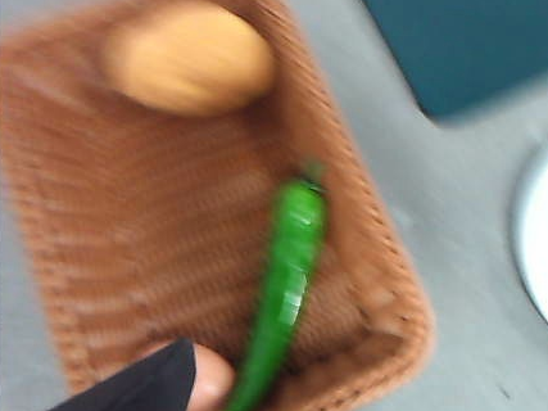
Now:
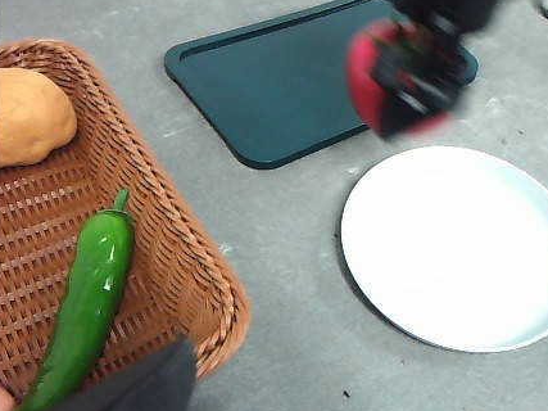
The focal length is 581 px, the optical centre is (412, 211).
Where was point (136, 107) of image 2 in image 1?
[322, 32]
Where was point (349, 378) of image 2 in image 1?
[511, 378]
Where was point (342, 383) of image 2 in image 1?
[503, 382]
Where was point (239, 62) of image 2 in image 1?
out of view
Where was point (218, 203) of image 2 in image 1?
[399, 164]
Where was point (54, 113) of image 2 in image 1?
[252, 66]
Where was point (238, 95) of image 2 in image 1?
[426, 26]
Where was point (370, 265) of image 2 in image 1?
[545, 261]
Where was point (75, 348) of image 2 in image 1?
[276, 331]
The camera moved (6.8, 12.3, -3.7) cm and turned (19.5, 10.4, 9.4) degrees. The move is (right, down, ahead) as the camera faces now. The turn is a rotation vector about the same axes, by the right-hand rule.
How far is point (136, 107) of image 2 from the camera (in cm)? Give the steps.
Same point in image 1: (322, 32)
Lens distortion: small
Corrected for the turn = (322, 32) rotated by (-19.5, -10.4, -9.4) degrees = (203, 257)
Parallax in y = 257 − 107 = 150 px
Pixels from centre = 257 − 211 = 46 px
Depth = (focal length × move down − pixels from centre × move ahead) / parallax = (581 × 12.3 − 46 × (-3.7)) / 150 = (7146.3 − (-170.2)) / 150 = 7316.5 / 150 = 48.8 cm
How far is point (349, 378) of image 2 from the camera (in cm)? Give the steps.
Same point in image 1: (511, 378)
Lens distortion: small
Corrected for the turn = (511, 378) rotated by (-19.5, -10.4, -9.4) degrees = (459, 605)
Parallax in y = 605 − 378 = 227 px
Pixels from centre = 605 − 211 = 394 px
Depth = (focal length × move down − pixels from centre × move ahead) / parallax = (581 × 12.3 − 394 × (-3.7)) / 227 = (7146.3 − (-1457.8)) / 227 = 8604.1 / 227 = 37.9 cm
